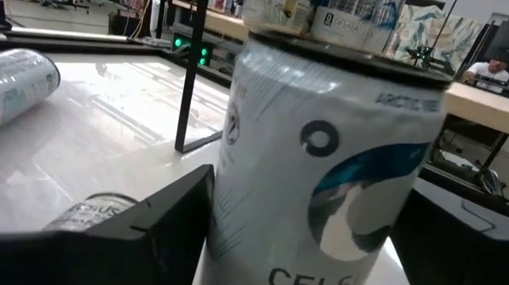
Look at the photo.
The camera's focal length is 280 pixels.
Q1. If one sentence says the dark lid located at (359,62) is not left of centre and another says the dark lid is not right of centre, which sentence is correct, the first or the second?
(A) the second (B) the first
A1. (B) the first

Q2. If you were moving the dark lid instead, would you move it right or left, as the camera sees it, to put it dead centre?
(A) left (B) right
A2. (A) left

